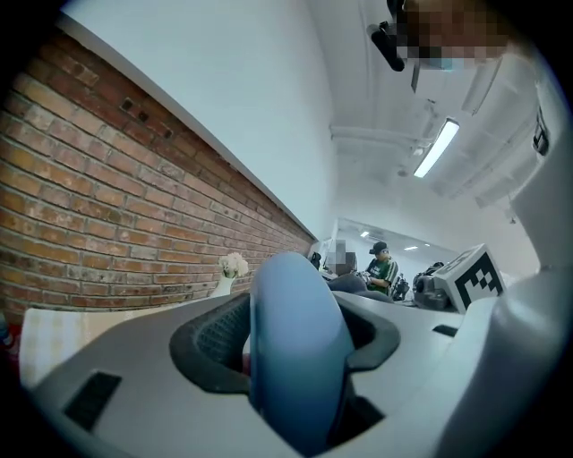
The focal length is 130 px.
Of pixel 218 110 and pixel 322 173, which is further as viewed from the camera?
pixel 322 173

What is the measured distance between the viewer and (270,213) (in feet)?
4.026

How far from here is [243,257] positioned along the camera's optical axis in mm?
1025

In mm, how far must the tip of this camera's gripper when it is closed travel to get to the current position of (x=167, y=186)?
635

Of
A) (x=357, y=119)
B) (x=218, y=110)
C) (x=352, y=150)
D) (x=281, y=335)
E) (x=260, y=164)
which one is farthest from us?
(x=352, y=150)

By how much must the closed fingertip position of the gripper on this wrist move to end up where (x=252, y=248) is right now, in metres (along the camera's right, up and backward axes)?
(-0.293, -0.117, -1.000)

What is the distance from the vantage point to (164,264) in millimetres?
485

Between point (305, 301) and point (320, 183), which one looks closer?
point (305, 301)

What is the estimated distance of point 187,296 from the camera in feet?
2.051

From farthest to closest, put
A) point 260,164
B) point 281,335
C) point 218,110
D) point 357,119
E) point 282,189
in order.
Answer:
point 357,119 → point 282,189 → point 260,164 → point 218,110 → point 281,335

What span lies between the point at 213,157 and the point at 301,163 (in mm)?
831

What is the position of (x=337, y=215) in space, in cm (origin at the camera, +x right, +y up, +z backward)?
(147.5, 37.4, -375.2)

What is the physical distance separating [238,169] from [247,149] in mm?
141

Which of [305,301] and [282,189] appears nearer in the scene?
[305,301]

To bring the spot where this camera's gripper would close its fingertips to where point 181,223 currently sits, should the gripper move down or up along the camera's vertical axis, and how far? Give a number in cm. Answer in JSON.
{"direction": "up", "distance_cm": 7.6}

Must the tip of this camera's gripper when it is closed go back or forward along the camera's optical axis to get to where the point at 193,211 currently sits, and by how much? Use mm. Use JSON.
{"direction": "forward", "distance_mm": 468}

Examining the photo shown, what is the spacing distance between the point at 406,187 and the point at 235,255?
4.106 m

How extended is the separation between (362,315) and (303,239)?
2421mm

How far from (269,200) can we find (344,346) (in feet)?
3.738

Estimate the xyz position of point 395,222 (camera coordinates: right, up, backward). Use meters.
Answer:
(3.019, 0.161, -3.180)

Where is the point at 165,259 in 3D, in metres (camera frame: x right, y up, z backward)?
(-0.555, -0.146, -0.486)

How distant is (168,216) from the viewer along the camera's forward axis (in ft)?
1.548

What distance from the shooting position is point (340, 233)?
15.378ft

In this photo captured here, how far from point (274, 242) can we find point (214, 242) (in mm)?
782

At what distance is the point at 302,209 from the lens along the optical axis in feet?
4.895

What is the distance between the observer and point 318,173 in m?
1.762

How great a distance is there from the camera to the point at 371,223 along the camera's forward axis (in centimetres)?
337.5
